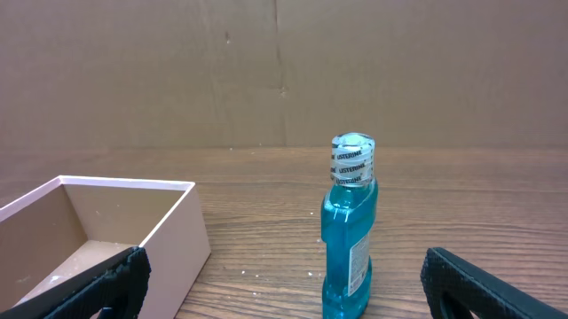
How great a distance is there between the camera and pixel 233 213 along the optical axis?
0.431m

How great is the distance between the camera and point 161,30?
565 mm

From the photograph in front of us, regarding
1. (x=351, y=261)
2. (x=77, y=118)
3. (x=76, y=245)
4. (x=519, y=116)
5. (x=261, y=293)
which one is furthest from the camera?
(x=77, y=118)

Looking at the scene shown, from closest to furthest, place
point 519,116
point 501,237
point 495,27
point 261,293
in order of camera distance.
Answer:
point 261,293 → point 501,237 → point 495,27 → point 519,116

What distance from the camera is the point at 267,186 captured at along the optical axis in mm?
492

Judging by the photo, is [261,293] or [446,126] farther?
[446,126]

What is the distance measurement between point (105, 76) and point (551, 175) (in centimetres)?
86.2

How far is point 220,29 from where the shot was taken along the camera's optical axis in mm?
548

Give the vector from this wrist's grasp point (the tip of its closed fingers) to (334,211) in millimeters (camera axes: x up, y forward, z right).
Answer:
(-3, 113, 38)

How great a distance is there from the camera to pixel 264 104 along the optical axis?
0.603 metres

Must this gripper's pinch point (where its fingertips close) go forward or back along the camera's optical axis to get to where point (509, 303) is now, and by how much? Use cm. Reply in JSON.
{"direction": "back", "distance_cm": 3.5}

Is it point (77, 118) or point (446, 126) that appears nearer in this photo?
point (446, 126)

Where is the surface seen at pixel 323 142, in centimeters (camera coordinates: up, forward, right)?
(3.5, 62.1, 9.0)

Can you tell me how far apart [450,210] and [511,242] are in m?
0.077

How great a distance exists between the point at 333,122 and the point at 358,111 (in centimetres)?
5.6

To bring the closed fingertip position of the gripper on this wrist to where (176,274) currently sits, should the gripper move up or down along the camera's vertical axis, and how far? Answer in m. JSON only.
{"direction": "down", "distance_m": 0.078}

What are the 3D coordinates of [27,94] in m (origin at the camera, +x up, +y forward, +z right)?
(0.153, 0.680, -0.605)

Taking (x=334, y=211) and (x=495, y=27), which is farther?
(x=495, y=27)

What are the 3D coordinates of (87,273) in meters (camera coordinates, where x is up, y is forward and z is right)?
(-0.030, 0.073, -0.050)

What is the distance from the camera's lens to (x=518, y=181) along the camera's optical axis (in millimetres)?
449

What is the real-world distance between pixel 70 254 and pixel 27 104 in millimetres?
539

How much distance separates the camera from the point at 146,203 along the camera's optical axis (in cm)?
34.0

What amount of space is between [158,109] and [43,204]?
0.354 m

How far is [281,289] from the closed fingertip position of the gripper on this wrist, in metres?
0.234

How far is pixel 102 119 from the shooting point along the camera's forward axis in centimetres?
67.9

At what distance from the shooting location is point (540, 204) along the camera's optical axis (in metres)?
0.397

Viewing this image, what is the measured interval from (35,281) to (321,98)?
51.3 centimetres
